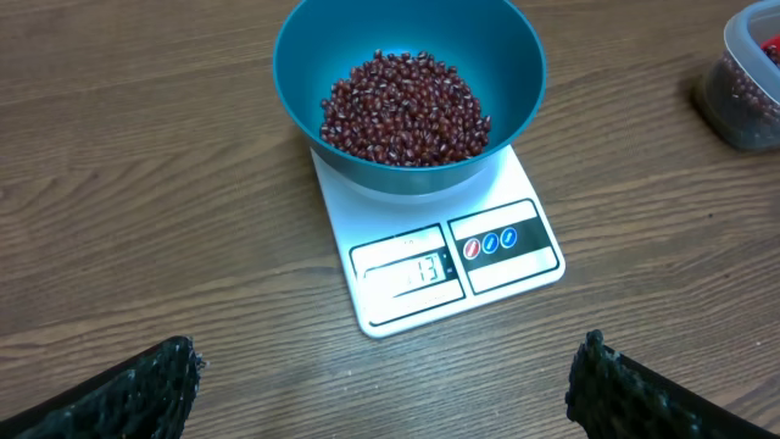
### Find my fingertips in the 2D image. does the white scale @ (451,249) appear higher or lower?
The white scale @ (451,249) is higher in the 2D image.

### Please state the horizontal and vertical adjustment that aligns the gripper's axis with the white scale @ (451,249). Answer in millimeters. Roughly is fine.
The in-plane displacement from the gripper axis to the white scale @ (451,249) amounts to 42 millimeters to the right and 68 millimeters down.

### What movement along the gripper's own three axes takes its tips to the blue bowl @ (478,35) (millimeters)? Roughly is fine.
The move is 64 millimeters to the right, 66 millimeters up and 250 millimeters forward.

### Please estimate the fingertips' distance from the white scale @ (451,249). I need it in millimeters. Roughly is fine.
My estimate: 188 millimeters.

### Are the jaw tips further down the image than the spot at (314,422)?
No.

